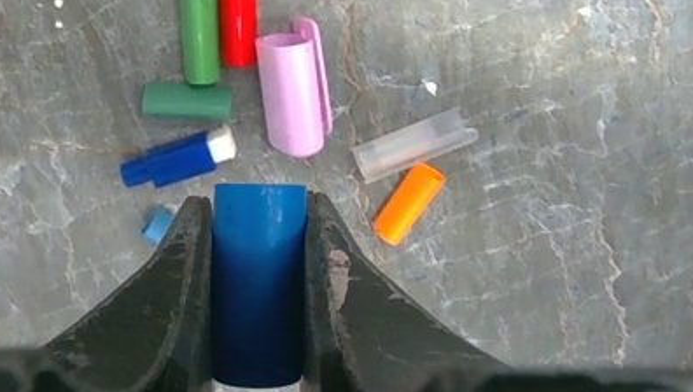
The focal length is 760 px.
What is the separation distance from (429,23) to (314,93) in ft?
0.161

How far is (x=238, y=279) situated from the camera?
116 millimetres

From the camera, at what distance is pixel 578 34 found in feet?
0.878

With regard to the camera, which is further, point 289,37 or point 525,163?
point 525,163

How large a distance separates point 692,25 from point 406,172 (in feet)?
0.365

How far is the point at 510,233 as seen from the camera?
29.7 cm

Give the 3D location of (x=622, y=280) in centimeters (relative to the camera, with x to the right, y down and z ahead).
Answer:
(10.6, 3.2, 31.0)

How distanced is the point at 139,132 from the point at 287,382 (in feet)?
0.549

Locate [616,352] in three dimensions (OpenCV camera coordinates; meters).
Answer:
(0.107, 0.062, 0.324)

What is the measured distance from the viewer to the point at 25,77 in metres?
0.252

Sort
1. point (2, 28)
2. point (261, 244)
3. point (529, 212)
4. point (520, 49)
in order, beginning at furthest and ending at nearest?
point (529, 212)
point (520, 49)
point (2, 28)
point (261, 244)

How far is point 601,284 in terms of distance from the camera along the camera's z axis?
31.0 centimetres

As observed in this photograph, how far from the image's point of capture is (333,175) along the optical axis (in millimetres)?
279

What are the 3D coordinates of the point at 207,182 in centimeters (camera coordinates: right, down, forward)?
(-5.1, -0.5, 27.4)

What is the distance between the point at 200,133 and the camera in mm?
263

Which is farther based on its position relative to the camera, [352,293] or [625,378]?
[352,293]

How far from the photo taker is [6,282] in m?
0.283

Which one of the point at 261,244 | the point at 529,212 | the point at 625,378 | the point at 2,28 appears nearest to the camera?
the point at 625,378

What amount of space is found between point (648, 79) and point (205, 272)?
8.66 inches

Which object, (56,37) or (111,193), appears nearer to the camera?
(56,37)

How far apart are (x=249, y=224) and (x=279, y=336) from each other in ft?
0.057

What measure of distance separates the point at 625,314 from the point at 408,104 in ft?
0.414

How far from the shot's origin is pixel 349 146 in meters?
0.275
